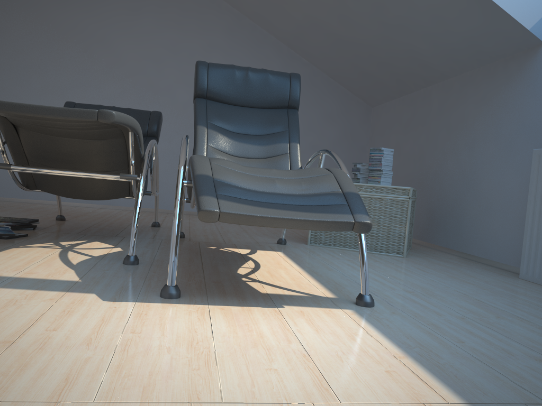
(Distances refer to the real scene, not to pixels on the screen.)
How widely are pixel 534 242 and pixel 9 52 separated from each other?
5.34 metres

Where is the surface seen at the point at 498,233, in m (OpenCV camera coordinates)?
(1.61, 0.22, 3.31)

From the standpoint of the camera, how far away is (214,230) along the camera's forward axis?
407 centimetres

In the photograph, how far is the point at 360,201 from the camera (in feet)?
5.93

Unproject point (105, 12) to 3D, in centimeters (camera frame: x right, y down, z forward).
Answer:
(-186, -213, 526)

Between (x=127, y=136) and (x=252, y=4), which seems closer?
(x=127, y=136)

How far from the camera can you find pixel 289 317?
1596mm

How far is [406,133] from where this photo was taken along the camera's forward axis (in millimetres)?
4868

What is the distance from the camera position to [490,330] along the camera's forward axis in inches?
65.5

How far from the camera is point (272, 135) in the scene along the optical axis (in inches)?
120

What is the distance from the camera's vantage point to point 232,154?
293 cm

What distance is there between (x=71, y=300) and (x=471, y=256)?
2.99 m

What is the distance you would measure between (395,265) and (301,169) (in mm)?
1232

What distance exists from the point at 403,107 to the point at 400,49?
93 centimetres

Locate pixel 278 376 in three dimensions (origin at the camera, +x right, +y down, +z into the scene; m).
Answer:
(0.02, 0.41, 1.10)

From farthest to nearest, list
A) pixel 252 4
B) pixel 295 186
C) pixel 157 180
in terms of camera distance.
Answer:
pixel 252 4
pixel 157 180
pixel 295 186

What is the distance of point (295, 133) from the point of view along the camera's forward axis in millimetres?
3066

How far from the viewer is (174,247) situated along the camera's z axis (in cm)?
177

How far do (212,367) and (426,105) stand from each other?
396 centimetres

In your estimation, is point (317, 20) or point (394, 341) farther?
point (317, 20)

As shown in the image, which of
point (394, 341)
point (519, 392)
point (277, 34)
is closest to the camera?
point (519, 392)

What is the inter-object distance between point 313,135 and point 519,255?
312cm

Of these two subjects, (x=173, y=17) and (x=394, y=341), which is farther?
(x=173, y=17)
